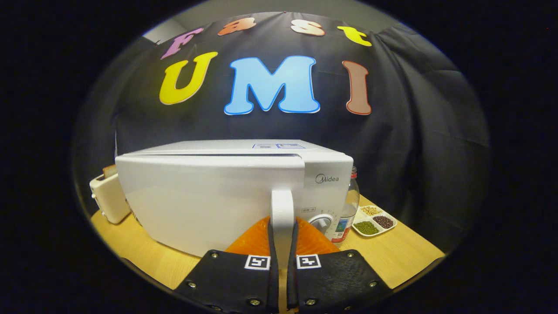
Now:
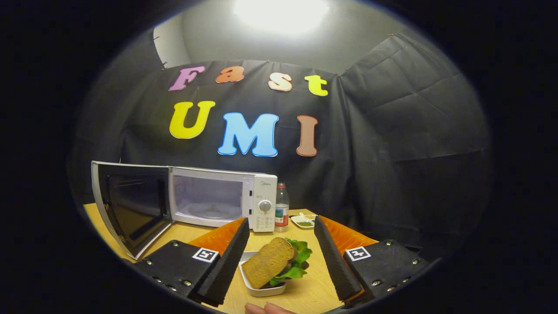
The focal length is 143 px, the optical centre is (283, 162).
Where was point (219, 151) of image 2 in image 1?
[227, 110]
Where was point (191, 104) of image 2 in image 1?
[185, 62]
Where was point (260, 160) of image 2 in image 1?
[292, 119]
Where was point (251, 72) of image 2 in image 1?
[264, 21]
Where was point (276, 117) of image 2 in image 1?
[312, 60]
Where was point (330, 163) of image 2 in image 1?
[388, 128]
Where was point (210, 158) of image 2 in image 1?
[215, 125]
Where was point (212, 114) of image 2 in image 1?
[214, 65]
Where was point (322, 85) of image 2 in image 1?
[362, 37]
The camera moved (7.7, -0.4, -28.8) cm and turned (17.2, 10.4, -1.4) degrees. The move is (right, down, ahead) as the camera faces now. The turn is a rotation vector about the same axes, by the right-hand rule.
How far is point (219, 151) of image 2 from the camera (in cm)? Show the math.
Match in image 1: (227, 110)
Lens distortion: too large to triangulate
Depth: about 75.5 cm
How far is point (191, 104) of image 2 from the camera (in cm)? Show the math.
Match in image 1: (185, 62)
Lens distortion: too large to triangulate
Depth: about 73.9 cm
